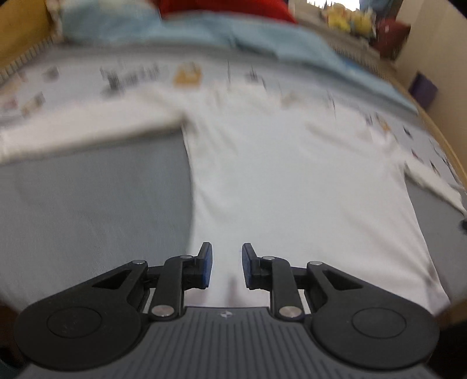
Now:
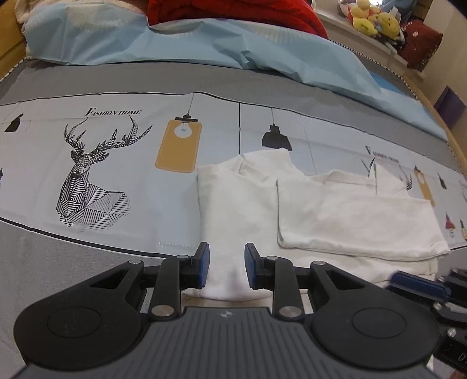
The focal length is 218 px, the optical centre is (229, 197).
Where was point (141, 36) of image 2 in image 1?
[154, 22]
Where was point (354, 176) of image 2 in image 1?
[316, 106]
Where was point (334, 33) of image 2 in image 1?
[310, 30]
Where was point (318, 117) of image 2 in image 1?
[288, 75]
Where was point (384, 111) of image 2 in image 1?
[348, 81]
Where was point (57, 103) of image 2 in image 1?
[88, 61]
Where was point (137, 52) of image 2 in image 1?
[151, 34]
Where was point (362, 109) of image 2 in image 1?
[327, 76]
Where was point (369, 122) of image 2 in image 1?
[333, 84]
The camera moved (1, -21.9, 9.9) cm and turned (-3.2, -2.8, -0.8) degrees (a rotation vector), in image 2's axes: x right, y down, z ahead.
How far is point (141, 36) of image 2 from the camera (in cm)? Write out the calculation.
In image 1: (154, 22)
Lens distortion: too large to triangulate
Depth by eye ≈ 47.0 cm
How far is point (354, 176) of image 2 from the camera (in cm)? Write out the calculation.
In image 1: (316, 106)
Lens distortion: too large to triangulate
Depth by eye ≈ 37.0 cm
